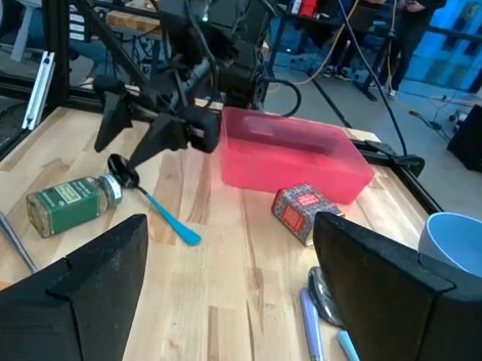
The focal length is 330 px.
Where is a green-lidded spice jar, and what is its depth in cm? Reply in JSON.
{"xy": [67, 206], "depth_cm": 38.3}
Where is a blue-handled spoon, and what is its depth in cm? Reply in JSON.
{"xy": [128, 177], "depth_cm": 48.8}
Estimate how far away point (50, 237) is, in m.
0.389
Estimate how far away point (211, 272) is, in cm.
39.6
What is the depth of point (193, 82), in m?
0.438
